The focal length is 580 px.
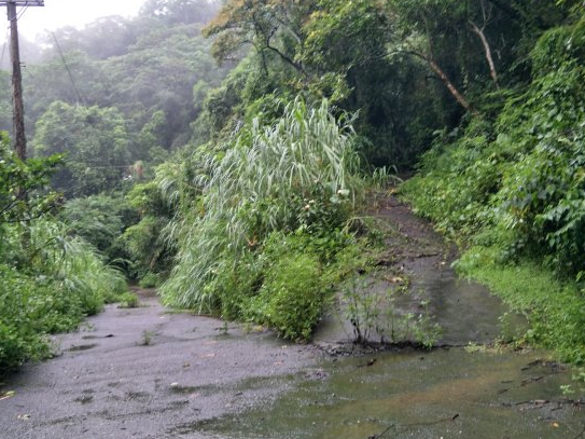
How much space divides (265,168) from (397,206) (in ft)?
8.20

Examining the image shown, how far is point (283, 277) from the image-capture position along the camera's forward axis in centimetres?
612

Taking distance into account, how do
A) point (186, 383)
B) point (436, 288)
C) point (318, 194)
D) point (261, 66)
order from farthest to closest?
point (261, 66)
point (318, 194)
point (436, 288)
point (186, 383)

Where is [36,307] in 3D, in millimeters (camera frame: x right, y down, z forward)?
(-2851, 982, 6558)

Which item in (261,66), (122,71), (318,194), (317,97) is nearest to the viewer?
(318,194)

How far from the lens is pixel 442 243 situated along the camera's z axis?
8.12 meters

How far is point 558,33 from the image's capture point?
9.01m

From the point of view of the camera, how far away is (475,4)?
11.5 metres

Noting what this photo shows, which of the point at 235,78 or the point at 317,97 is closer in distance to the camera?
the point at 317,97

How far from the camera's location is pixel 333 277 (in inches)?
246

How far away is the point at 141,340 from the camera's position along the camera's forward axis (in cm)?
652

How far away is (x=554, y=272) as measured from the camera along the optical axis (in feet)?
18.3

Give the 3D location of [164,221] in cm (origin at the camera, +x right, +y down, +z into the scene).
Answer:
(-351, 6, 1607)

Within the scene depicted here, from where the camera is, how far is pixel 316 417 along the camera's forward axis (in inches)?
136

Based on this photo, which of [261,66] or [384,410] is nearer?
[384,410]

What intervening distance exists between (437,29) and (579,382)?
9.83 meters

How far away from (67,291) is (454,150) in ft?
23.5

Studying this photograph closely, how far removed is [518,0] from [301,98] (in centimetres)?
466

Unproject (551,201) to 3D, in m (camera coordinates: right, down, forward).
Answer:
(2.59, -0.18, 5.81)

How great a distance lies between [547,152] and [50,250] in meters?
8.22

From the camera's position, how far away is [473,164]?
30.4ft

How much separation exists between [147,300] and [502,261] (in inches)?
379
